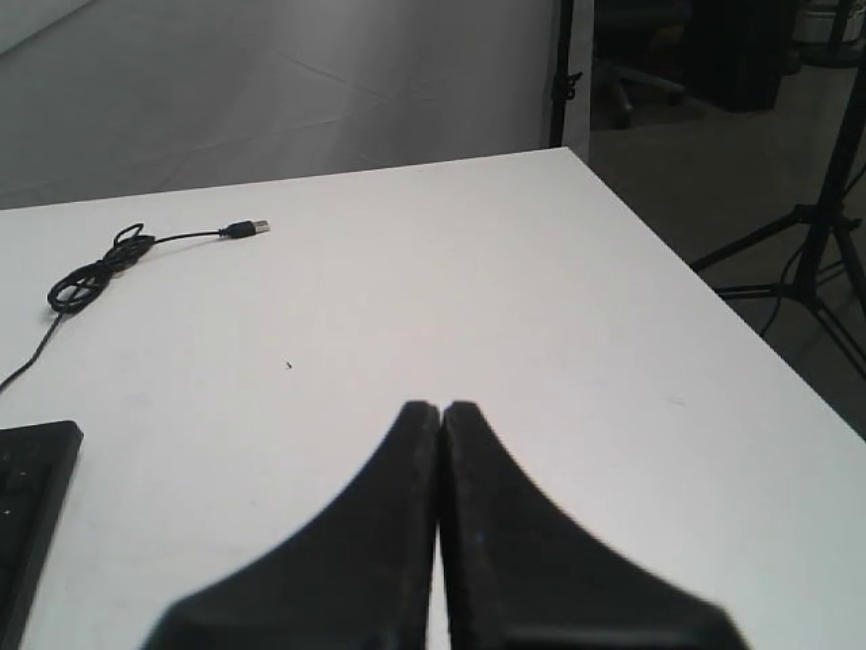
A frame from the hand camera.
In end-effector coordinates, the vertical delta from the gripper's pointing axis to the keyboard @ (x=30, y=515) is 121 millimetres down.
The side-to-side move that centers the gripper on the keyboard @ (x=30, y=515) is 177 millimetres left.
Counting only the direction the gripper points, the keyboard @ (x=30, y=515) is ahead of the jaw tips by 147 millimetres.
